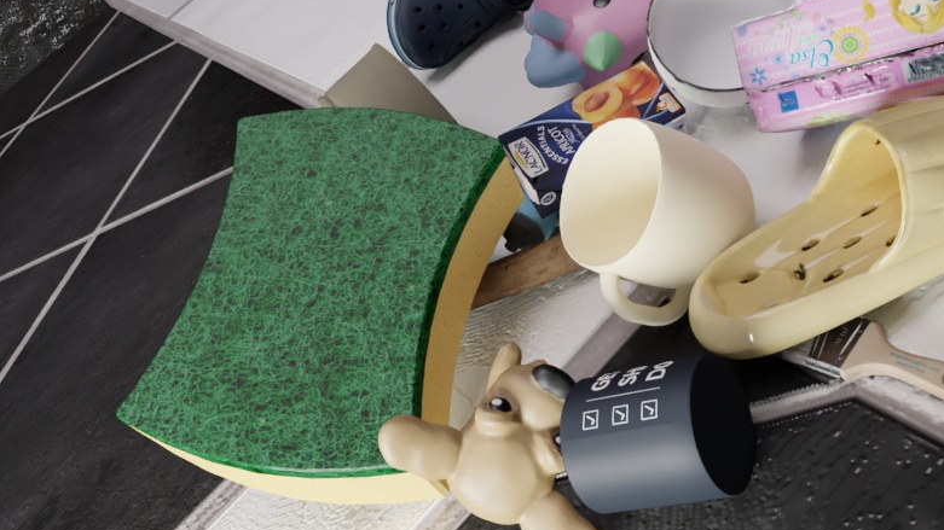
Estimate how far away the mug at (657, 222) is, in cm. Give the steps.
Endpoints: (730, 159), (610, 308)
True size ~ 11.8 cm
Apparent size = sqrt((730 - 610)**2 + (308 - 159)**2) = 191 px
Focal length ~ 1110 px
Depth = focal length * true size / apparent size = 1110 * 11.8 / 191 = 68.6 cm
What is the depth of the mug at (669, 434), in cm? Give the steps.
Endpoints: (559, 434), (756, 434)
True size ~ 10.6 cm
Apparent size = 756 - 559 = 197 px
Depth = focal length * true size / apparent size = 1110 * 10.6 / 197 = 59.7 cm
